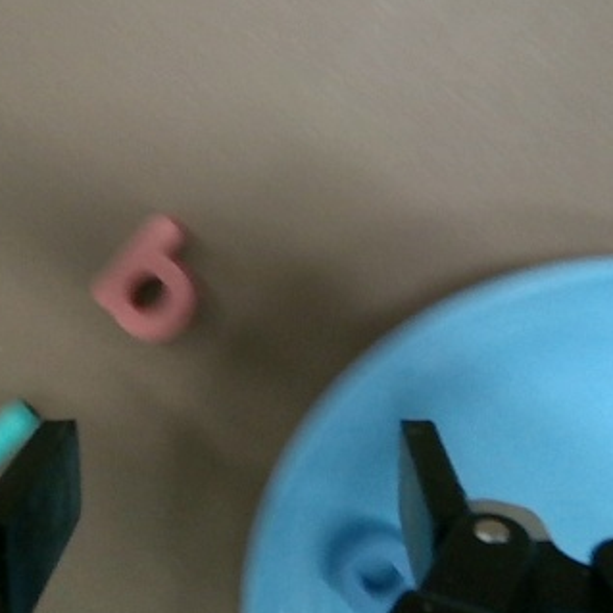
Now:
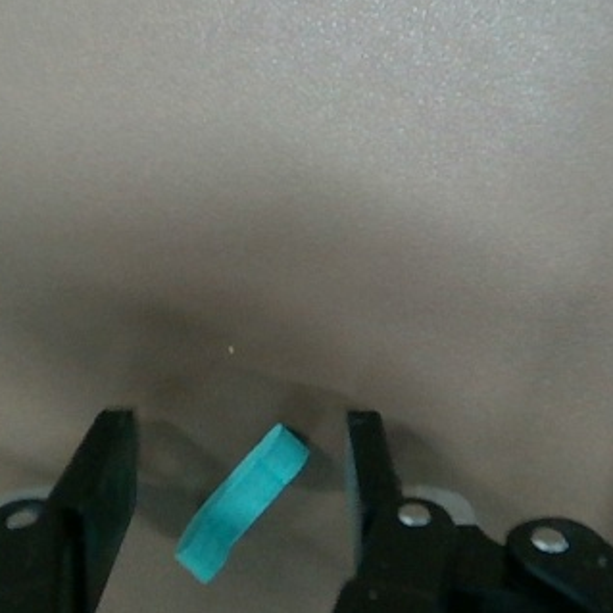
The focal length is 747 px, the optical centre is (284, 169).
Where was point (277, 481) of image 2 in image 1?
[8, 436]
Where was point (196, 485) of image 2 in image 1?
out of view
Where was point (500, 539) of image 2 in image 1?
on the gripper
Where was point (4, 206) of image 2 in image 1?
out of view
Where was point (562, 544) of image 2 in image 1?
on the gripper
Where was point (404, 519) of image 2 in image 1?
on the gripper
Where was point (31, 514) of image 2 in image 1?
on the gripper
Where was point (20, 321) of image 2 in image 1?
out of view
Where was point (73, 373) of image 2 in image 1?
out of view
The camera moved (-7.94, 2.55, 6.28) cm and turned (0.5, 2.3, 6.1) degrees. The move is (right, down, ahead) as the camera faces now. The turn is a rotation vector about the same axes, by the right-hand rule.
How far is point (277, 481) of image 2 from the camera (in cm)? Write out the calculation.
Same point in image 1: (8, 436)
Lens distortion: small
With the camera's turn undone = (8, 436) rotated by (-0.5, -2.3, -6.1) degrees = (4, 477)
Parallax in x = 4 - 277 = -273 px
Pixels from centre = 4 - 284 = -280 px
Depth = (focal length * move right - pixels from centre * move ahead) / parallax = (747 * (-7.94) - (-280) * 6.28) / (-273) = (-5931.18 - (-1758.4)) / (-273) = -4172.78 / (-273) = 15.3 cm
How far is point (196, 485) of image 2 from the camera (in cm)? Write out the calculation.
Same point in image 1: out of view, so can't triangulate
Estimated depth: about 15.7 cm
